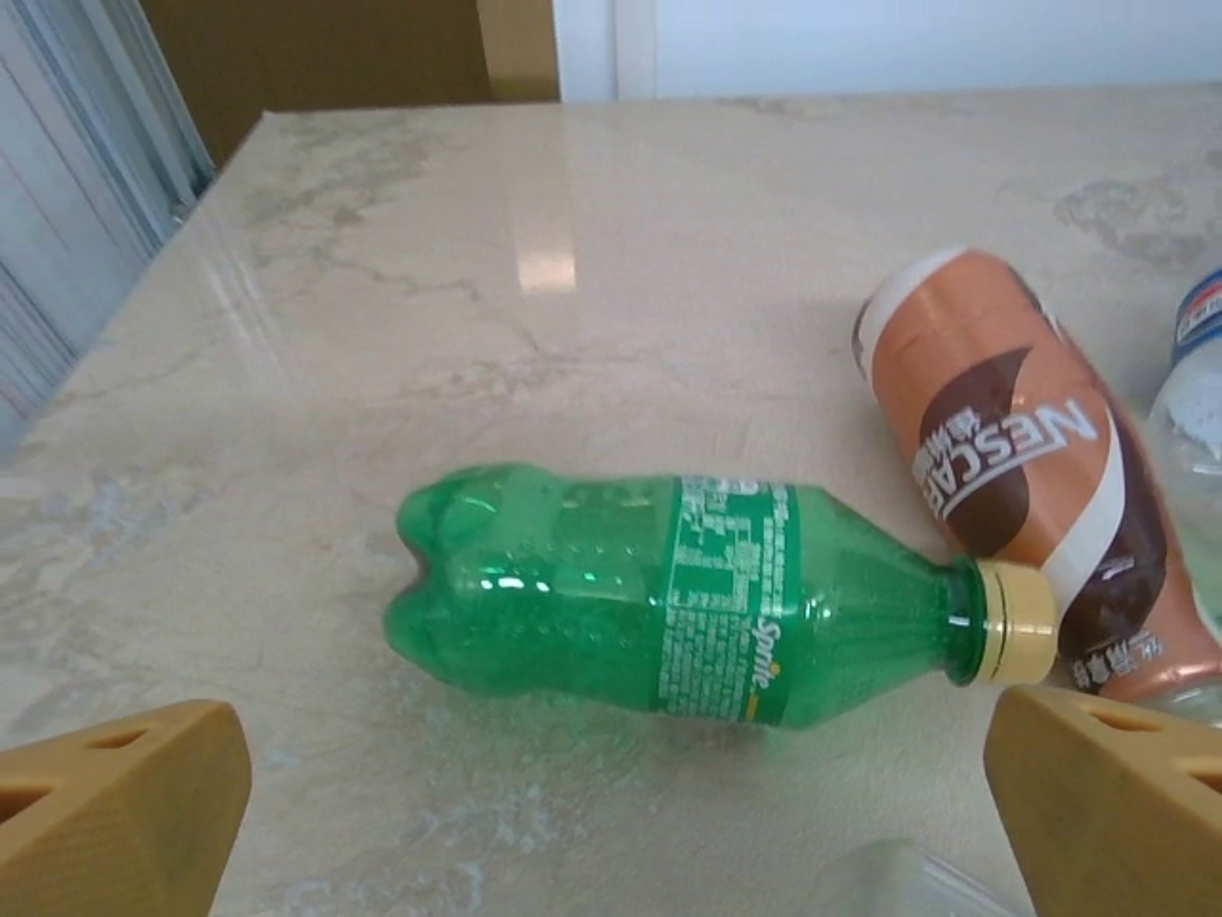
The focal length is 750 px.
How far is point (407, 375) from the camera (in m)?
0.305
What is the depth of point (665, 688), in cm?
17.1
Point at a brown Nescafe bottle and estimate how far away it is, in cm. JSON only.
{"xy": [1032, 518], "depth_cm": 19.3}
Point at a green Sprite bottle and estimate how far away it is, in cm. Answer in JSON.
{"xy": [688, 602], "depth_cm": 16.5}
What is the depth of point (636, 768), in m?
0.196
